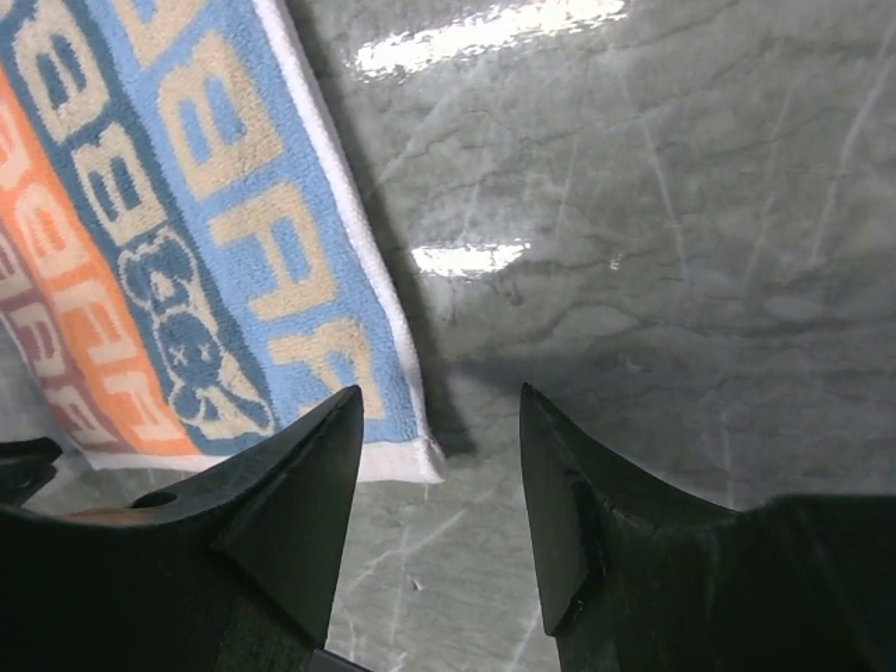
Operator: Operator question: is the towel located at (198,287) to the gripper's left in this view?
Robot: Yep
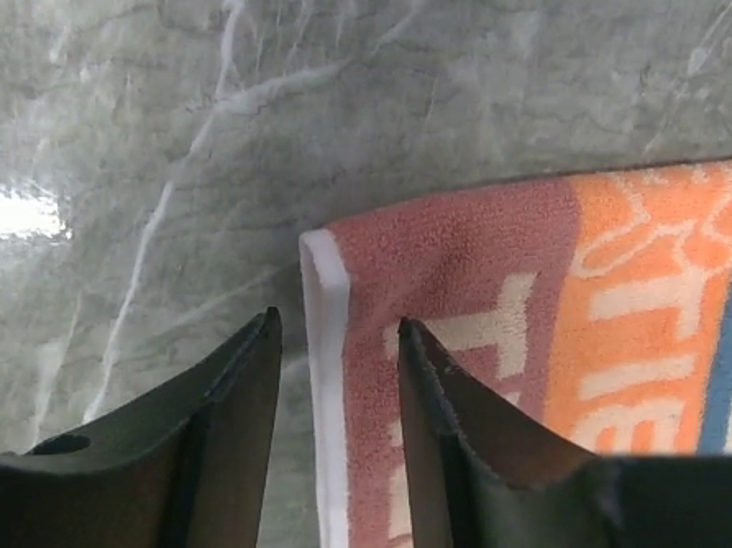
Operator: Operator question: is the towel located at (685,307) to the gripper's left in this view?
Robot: Nope
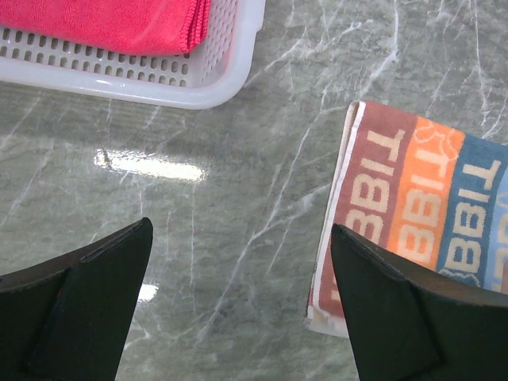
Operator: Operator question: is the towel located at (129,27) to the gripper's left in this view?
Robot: Yep
